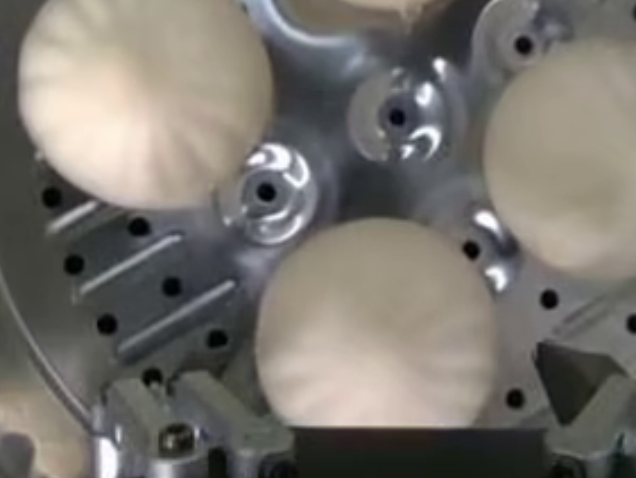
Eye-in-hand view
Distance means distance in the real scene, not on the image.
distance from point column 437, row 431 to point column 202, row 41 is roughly 0.124 m
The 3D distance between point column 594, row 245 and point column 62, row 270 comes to 0.172 m.
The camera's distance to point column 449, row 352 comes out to 0.236 m.
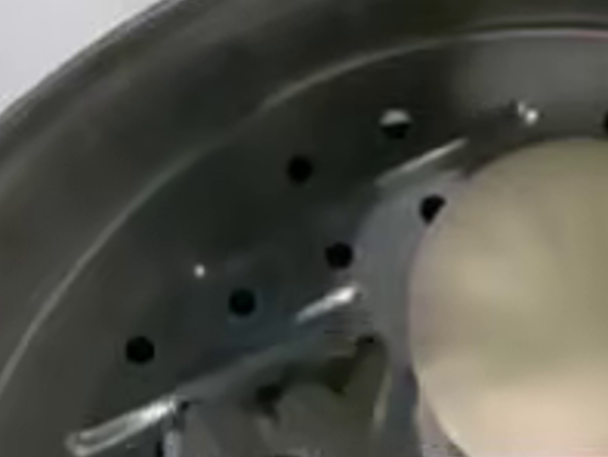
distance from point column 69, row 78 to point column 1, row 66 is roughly 0.248 m
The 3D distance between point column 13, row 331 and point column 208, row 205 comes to 0.045 m.
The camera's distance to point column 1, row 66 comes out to 0.418 m.
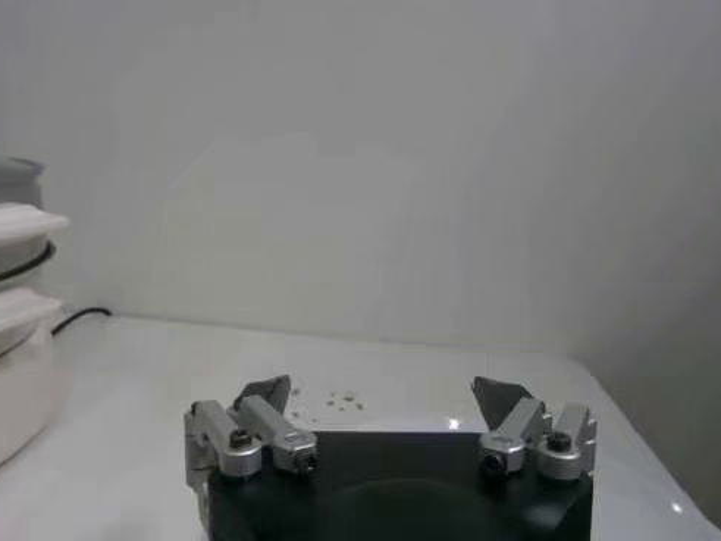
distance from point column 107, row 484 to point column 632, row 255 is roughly 0.594 m
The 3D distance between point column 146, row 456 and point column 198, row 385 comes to 0.115 m.
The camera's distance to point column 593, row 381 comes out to 0.561 m.
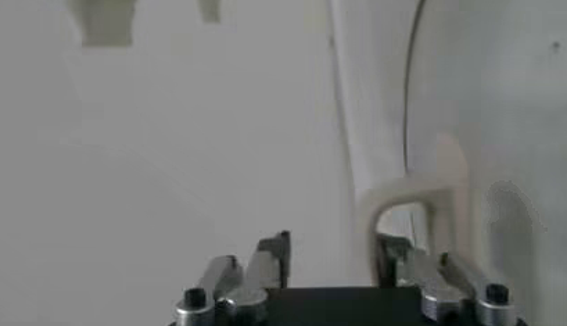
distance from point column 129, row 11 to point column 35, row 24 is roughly 0.328 m
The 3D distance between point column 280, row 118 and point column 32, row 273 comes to 0.364 m.
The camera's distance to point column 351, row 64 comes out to 0.481 m.
